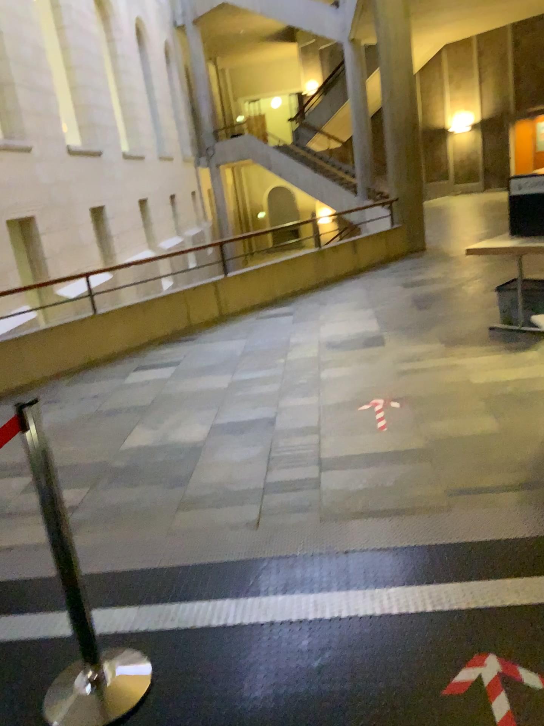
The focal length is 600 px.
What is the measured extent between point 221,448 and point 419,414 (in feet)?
4.23

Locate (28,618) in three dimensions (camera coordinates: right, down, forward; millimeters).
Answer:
(-977, 1060, 2432)

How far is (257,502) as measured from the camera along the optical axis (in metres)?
3.11

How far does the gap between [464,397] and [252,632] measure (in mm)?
2422

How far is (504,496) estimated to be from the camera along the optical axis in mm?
2799

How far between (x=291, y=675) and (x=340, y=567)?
23.8 inches

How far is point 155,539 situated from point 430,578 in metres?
1.29

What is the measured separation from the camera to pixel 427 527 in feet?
8.71

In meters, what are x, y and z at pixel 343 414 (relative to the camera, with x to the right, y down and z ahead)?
(0.48, 0.39, 4.03)

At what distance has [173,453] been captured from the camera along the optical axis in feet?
12.7

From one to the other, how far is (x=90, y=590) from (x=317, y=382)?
2526 mm

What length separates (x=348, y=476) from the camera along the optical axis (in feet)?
10.6

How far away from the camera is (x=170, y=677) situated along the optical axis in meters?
1.98

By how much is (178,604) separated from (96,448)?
2.00 meters

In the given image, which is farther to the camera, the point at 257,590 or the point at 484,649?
the point at 257,590

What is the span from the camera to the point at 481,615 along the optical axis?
2.06m

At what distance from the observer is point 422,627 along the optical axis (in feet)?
6.74

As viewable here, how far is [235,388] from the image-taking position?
4.81m

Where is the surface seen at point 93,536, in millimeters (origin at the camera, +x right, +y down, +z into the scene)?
(-868, 885, 2953)
